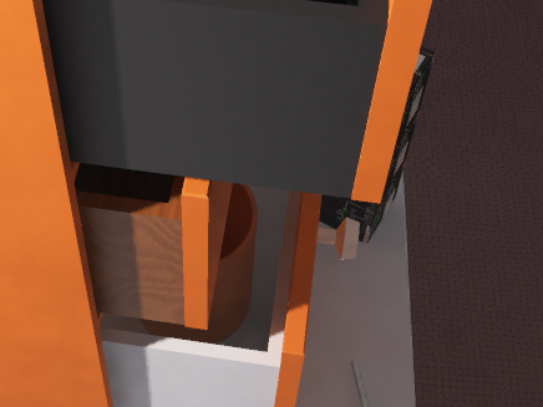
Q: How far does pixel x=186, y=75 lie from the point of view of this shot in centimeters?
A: 36.8 cm
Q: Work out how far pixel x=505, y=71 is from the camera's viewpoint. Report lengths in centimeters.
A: 191.7 cm
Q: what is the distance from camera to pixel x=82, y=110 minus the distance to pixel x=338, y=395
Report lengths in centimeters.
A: -42.9 cm
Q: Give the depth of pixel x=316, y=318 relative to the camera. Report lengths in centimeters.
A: 86.0 cm
